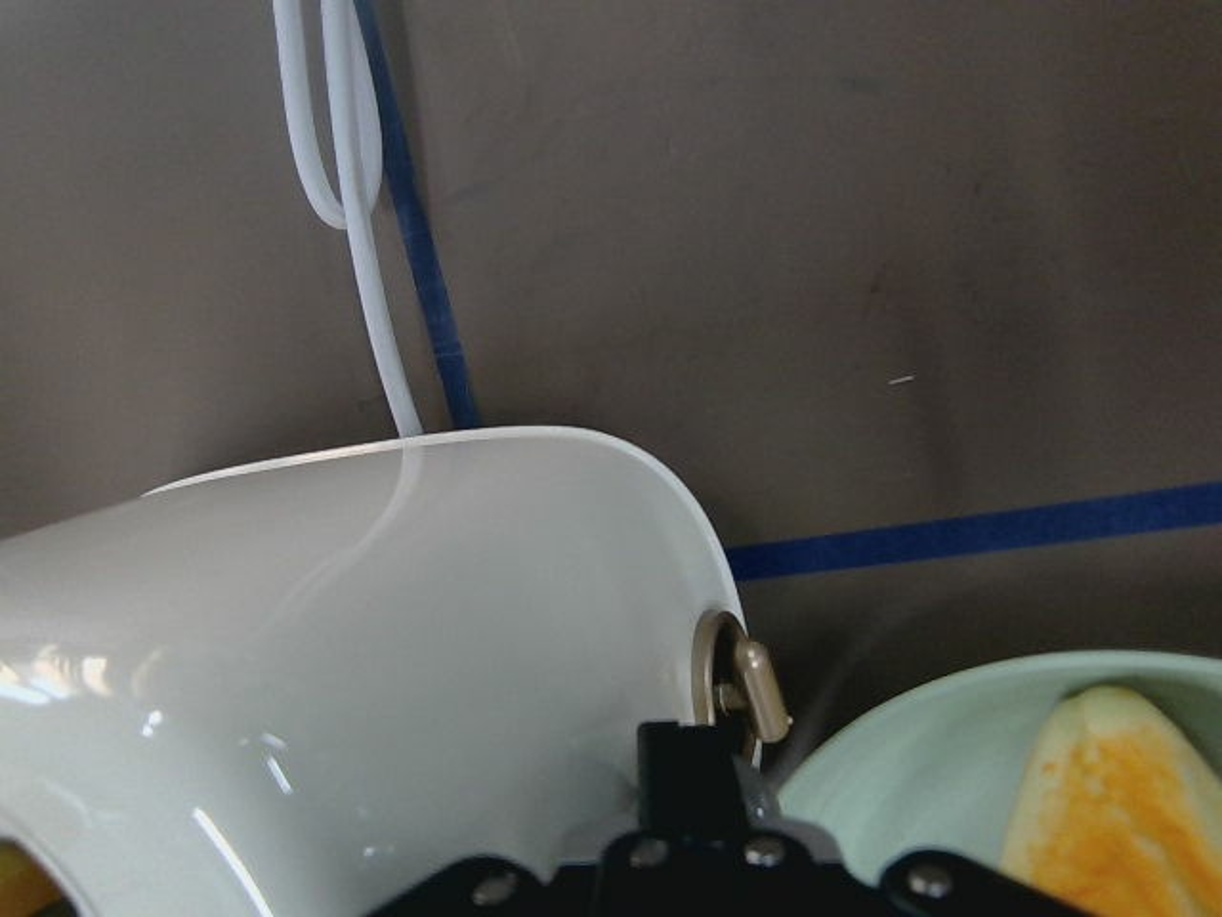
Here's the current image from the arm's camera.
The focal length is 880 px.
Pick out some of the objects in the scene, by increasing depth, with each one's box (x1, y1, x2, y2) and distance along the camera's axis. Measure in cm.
- yellow toy food: [1002, 686, 1222, 917], 19.1 cm
- light green bowl: [779, 651, 1222, 885], 23.4 cm
- white power cord: [273, 0, 422, 436], 25.1 cm

